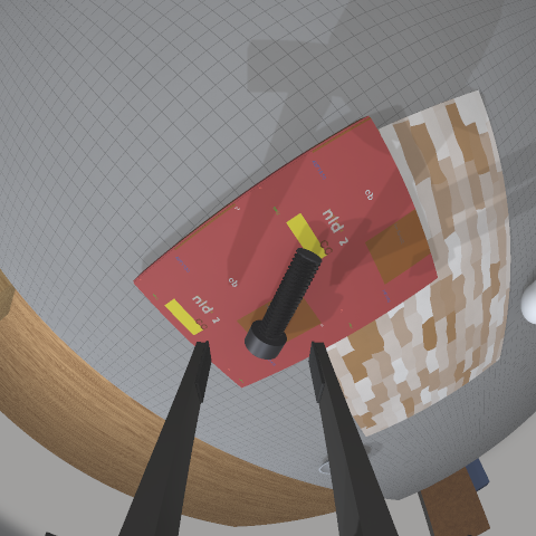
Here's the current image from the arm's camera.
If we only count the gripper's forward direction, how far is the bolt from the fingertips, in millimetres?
About 19 mm.
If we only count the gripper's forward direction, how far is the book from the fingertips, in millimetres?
About 38 mm.
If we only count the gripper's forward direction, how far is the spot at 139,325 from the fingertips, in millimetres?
About 54 mm.
